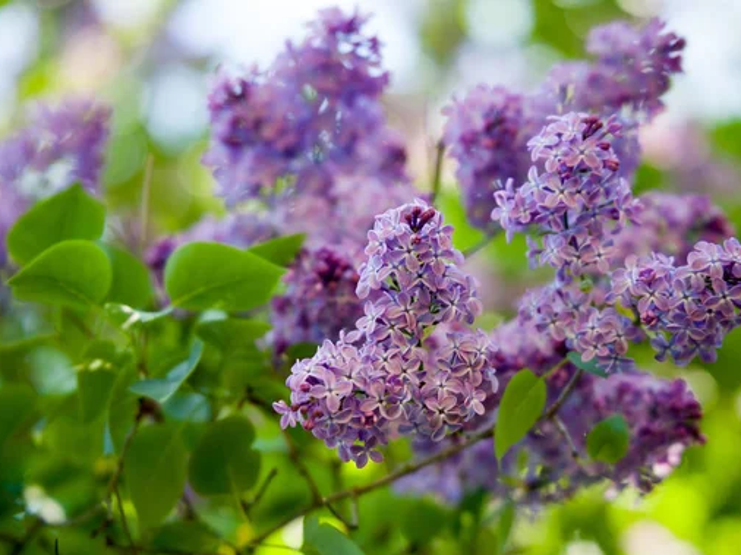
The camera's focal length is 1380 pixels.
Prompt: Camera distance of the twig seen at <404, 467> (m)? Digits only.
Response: 0.746

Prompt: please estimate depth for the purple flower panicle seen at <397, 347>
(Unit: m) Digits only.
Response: 0.624

